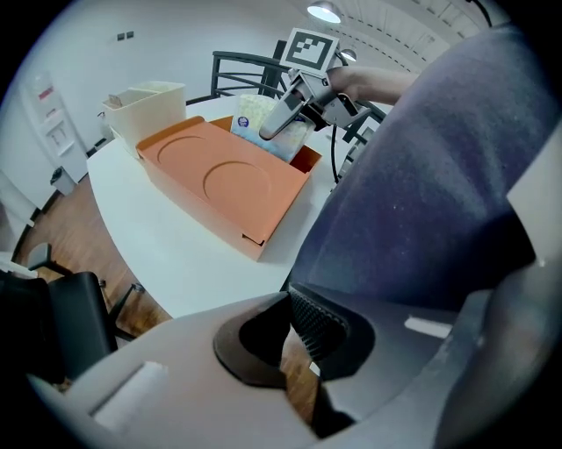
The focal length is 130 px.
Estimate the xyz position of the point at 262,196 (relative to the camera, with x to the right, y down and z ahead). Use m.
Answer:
(-0.024, -0.032, 0.154)

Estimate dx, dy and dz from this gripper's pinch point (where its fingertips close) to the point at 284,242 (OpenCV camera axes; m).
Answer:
(-0.006, -0.022, 0.103)

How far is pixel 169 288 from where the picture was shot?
0.132m

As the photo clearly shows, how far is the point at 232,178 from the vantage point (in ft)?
0.505

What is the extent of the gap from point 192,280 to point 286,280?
0.131 meters

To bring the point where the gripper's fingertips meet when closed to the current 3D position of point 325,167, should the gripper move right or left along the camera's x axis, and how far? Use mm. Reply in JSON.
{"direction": "right", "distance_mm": 116}

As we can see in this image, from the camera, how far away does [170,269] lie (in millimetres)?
142

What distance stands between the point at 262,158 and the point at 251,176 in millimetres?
47

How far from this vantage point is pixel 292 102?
0.165 meters

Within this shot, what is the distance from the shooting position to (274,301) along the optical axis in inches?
3.36

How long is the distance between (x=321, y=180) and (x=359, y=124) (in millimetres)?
683

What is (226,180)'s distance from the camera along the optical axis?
0.492 ft

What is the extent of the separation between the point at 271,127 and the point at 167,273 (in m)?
0.271

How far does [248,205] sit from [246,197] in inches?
0.45

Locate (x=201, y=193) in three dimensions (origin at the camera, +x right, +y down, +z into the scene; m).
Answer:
(-0.088, -0.033, 0.130)

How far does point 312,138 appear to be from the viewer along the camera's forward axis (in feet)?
1.396

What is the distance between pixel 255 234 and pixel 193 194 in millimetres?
80

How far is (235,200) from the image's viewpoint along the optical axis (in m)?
0.141

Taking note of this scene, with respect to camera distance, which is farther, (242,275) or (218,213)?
(242,275)

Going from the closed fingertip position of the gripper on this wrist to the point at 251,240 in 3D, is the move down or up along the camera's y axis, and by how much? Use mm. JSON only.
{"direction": "up", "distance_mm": 36}

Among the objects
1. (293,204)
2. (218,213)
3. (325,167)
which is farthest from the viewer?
(325,167)

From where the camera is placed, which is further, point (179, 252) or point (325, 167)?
point (325, 167)

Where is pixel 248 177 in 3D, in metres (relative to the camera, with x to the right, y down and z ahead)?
(-0.043, -0.059, 0.162)

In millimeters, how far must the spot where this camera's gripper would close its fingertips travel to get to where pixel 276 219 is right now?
67

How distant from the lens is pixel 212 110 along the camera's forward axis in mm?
353

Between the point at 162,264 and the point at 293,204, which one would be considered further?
the point at 293,204

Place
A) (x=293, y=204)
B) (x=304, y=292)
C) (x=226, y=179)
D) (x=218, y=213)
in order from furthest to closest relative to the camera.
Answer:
(x=293, y=204) > (x=226, y=179) > (x=218, y=213) > (x=304, y=292)
